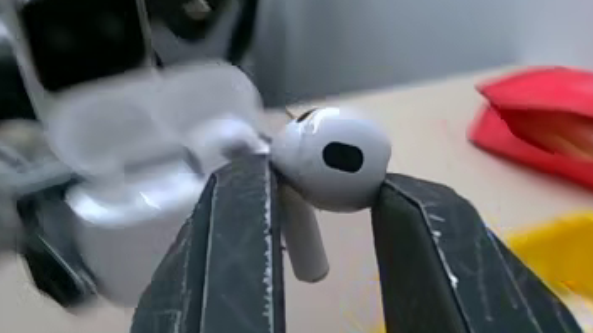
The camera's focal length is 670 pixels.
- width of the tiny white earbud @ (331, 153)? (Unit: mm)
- about 16 mm
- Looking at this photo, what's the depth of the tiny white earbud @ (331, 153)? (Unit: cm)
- about 9.7 cm
